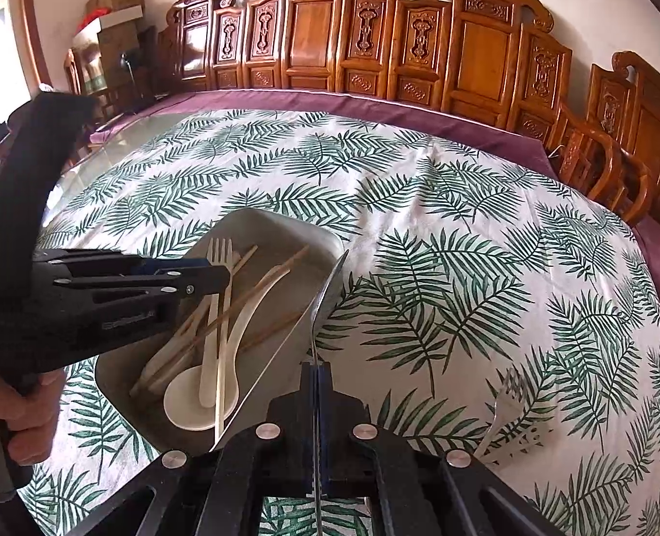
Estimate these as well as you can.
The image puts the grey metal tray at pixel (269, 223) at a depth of 275 mm.
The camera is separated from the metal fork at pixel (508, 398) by 201 mm.
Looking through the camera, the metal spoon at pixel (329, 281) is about 220 mm away.
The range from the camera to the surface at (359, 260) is 302 mm.
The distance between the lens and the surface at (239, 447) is 66 mm.
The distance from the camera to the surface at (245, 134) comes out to 534 mm.
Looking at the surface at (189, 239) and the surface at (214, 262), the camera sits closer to the surface at (214, 262).
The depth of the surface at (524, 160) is 754 mm.
